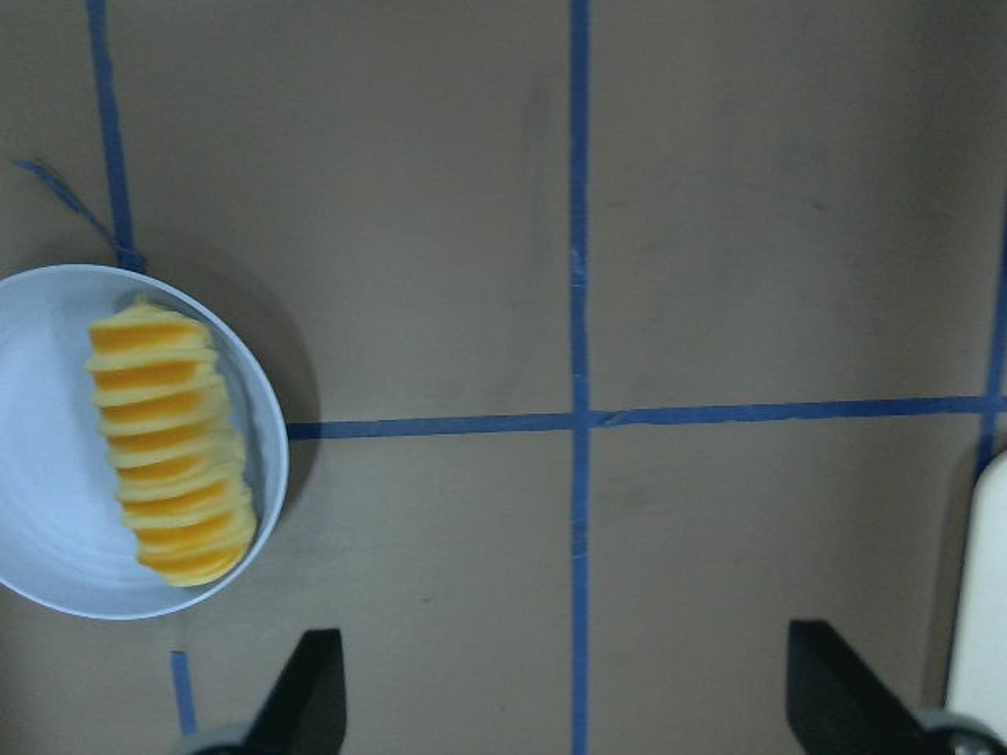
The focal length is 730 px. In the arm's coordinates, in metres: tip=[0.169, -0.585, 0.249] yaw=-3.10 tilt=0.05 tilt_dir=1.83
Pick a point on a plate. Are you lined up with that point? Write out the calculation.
Plate: pixel (68, 551)
Spot straight below the gripper: (523, 404)
Offset right in the picture ~ -0.269 m
Offset up in the picture ~ -0.082 m
Picture right, in the arm's axes = (cos(yaw), sin(yaw)) = (cos(-3.10), sin(-3.10)) = (-0.999, -0.042)
Picture up, in the arm's axes = (-sin(yaw), cos(yaw)) = (0.042, -0.999)
Move = offset right * picture right + offset up * picture up = -0.269 * (-0.999, -0.042) + (-0.082) * (0.042, -0.999) = (0.265, 0.093) m
Target = tip + move = (0.169, -0.585) + (0.265, 0.093) = (0.434, -0.492) m
Distance to move = sqrt(0.265**2 + 0.093**2) = 0.281 m
Lined up (within 0.02 m)? 0.281 >= 0.02, so no
